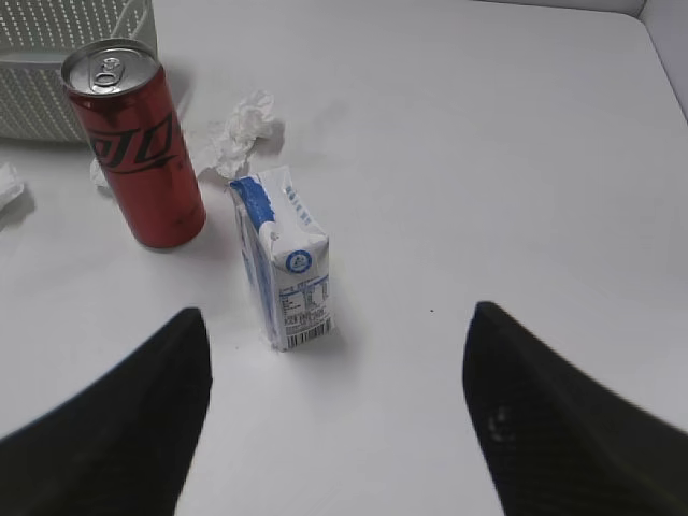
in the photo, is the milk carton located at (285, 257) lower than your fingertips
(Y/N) N.
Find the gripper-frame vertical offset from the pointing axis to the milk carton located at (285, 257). 4.9 centimetres down.
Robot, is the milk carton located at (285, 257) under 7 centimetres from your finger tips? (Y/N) N.
